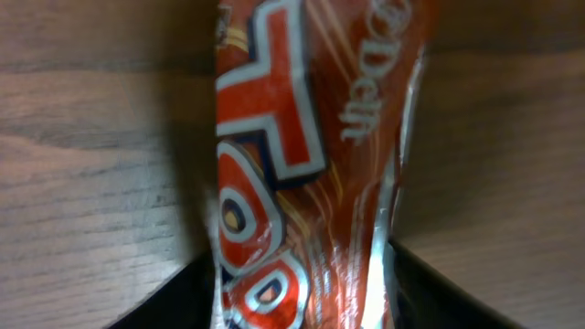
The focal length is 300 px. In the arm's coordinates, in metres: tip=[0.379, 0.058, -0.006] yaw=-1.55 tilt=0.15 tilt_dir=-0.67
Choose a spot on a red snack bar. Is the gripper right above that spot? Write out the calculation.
Red snack bar: pixel (320, 56)
Going straight down, the gripper lands at: (289, 272)
Gap right in the image ≈ 0.004 m
Gap up in the image ≈ 0.065 m
Image right, in the arm's axes = (cos(yaw), sin(yaw)) = (cos(-1.55), sin(-1.55)) = (0.021, -1.000)
Image up, in the arm's axes = (-sin(yaw), cos(yaw)) = (1.000, 0.021)
Move = gap right × image right + gap up × image up = 0.004 × (0.021, -1.000) + 0.065 × (1.000, 0.021) = (0.065, -0.003) m
Target = tip + move = (0.379, 0.058) + (0.065, -0.003) = (0.444, 0.055) m
Length of the move = √(0.065² + (-0.003)²) = 0.065 m
Lined up (within 0.02 m)? 0.065 ≥ 0.02, so no
